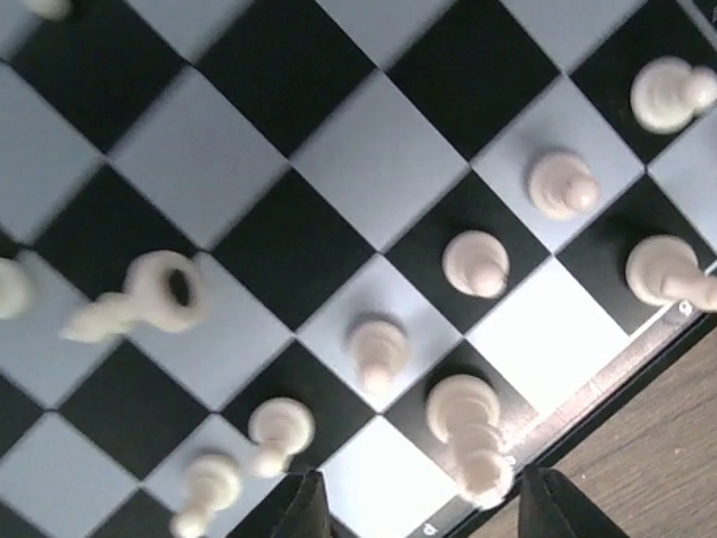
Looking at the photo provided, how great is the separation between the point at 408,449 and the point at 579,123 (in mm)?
97

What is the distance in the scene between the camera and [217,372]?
0.168 metres

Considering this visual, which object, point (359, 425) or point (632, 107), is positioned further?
point (359, 425)

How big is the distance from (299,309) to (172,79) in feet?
0.209

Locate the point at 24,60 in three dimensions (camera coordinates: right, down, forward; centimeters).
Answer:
(-7.9, -4.9, 15.5)

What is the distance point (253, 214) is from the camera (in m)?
0.159

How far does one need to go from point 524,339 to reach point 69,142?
0.409ft

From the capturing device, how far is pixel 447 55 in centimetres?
14.7

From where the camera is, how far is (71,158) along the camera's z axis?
159 millimetres

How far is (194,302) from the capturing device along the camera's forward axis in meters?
0.156

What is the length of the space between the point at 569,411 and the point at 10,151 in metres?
0.159

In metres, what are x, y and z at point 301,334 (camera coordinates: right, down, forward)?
(-0.015, 0.017, 0.164)

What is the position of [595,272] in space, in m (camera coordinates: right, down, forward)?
(0.062, 0.001, 0.155)

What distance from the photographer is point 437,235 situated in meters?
0.156

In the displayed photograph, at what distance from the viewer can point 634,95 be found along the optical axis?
143 millimetres

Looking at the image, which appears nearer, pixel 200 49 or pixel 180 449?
pixel 200 49

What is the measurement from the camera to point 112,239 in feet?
0.533

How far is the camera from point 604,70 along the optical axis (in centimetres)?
14.5

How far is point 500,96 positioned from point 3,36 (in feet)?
0.389
